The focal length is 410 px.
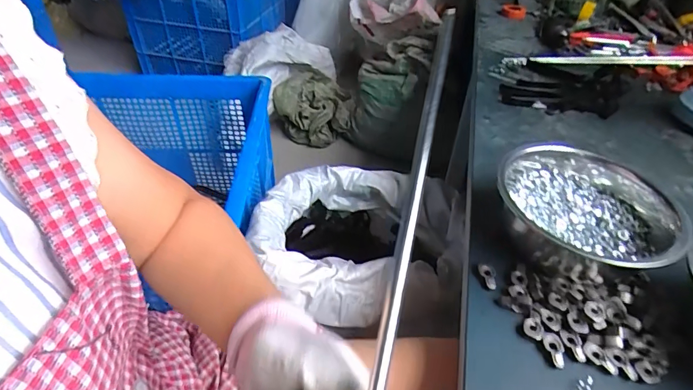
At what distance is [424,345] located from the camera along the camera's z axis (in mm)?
442

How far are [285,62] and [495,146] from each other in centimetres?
115.3

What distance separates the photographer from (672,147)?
23.95 inches

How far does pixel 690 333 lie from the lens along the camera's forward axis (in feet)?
1.204

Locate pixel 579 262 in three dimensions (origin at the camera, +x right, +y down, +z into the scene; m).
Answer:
(0.229, 0.066, 0.395)

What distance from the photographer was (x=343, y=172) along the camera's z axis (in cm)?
78.9

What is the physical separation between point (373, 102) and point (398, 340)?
1.071 m

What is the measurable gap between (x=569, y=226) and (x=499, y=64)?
1.374 feet

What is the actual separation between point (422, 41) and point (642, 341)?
1.131m

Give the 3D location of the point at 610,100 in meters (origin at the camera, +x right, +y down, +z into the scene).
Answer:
(0.446, -0.159, 0.678)

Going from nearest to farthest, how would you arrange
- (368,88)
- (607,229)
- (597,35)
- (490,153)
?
(607,229) < (490,153) < (597,35) < (368,88)

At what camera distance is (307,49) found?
1566 mm

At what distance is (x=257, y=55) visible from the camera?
1.626m

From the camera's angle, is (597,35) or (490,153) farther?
(597,35)

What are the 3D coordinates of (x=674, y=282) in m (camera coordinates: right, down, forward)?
(0.332, 0.089, 0.406)

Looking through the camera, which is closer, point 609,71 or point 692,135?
point 692,135

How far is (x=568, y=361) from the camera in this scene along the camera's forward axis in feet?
1.165

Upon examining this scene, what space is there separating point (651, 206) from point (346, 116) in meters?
1.189

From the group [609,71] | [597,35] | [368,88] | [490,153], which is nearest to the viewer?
[490,153]

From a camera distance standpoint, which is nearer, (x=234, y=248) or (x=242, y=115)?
(x=234, y=248)

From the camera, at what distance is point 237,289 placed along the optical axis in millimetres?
309

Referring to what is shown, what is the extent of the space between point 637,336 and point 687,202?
268 mm

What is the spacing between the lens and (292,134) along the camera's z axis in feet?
5.201
